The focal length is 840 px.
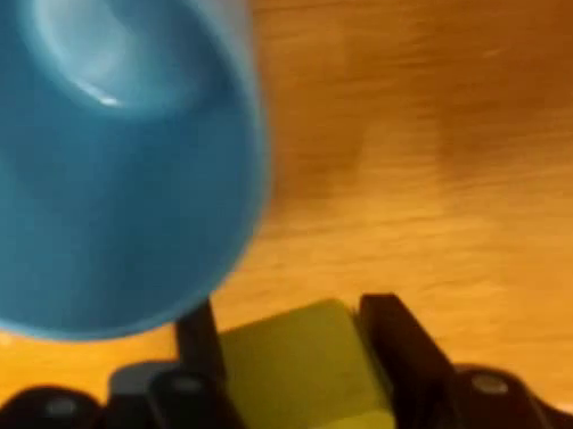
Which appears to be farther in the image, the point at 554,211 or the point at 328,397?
the point at 554,211

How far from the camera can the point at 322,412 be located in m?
0.140

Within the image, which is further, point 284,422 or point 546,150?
point 546,150

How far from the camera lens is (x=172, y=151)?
182mm

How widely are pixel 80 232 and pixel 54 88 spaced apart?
0.045 metres

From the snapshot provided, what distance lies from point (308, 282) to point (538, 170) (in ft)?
0.211

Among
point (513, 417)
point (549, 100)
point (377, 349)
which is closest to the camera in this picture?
point (513, 417)

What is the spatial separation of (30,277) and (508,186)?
12.3cm

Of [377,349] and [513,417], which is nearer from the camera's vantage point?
[513,417]

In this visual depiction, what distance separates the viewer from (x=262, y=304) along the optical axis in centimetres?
24.0

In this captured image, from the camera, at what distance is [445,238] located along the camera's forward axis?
22.6 centimetres

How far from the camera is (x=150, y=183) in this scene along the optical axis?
0.576 ft

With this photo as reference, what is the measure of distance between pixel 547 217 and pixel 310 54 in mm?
72

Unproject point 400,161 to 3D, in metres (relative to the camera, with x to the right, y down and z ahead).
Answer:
(0.027, -0.013, 0.217)

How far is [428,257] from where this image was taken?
0.229m

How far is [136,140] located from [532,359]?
128 millimetres

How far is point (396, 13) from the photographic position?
200mm

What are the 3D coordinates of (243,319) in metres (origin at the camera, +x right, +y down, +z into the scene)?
(-0.013, 0.031, 0.243)

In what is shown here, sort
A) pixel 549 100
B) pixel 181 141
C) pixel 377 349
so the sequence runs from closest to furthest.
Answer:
pixel 377 349 < pixel 181 141 < pixel 549 100

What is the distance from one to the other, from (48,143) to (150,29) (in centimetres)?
3.6

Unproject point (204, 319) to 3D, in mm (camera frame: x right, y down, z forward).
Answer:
(-15, 19, 148)

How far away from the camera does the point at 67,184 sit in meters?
0.176

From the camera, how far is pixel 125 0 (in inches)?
7.44
